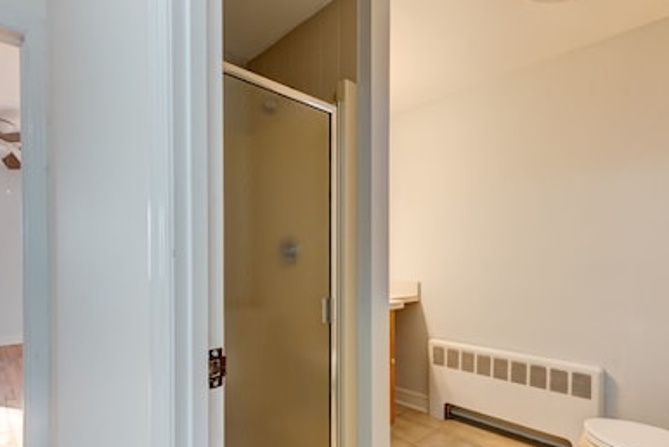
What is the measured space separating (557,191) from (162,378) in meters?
2.30

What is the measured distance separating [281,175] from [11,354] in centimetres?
453

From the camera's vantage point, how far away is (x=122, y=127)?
0.78m

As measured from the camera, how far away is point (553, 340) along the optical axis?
7.25 ft

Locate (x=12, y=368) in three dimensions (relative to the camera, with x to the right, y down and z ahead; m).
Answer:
(-3.22, 1.45, 3.31)

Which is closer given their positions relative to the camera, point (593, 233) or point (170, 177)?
point (170, 177)

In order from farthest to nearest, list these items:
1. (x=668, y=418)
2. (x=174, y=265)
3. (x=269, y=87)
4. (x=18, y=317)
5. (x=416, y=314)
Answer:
(x=18, y=317) → (x=416, y=314) → (x=668, y=418) → (x=269, y=87) → (x=174, y=265)

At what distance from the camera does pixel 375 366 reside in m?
1.55

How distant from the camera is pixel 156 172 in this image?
63cm

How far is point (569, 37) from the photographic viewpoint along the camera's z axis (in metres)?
2.19

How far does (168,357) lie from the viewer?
0.58 m

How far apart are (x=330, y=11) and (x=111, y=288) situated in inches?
62.6

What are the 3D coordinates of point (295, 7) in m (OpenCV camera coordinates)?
(-0.20, -0.96, 1.88)

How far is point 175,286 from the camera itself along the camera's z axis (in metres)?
0.59

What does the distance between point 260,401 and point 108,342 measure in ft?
2.15

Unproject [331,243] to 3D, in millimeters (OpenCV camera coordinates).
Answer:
(-27, 97, 1559)

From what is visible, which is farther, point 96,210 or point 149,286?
point 96,210

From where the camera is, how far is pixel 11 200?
4342mm

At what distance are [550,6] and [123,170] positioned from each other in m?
1.98

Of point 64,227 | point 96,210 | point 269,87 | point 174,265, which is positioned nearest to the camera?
point 174,265

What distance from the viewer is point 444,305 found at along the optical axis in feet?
8.62

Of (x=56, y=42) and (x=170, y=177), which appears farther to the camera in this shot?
(x=56, y=42)

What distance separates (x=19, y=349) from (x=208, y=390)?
5.17 m
